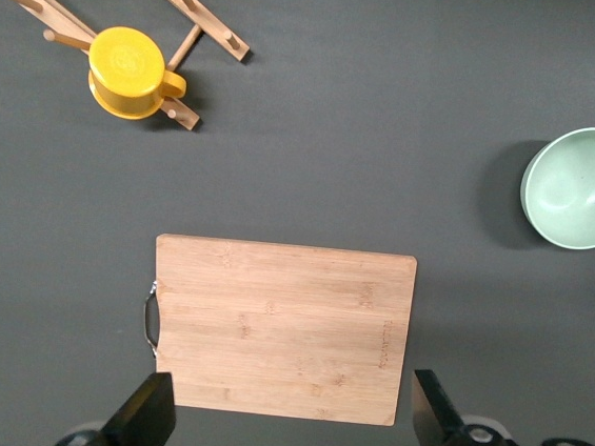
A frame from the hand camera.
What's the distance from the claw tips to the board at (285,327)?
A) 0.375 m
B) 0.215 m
A)
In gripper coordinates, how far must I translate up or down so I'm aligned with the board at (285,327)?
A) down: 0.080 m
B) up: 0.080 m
A)
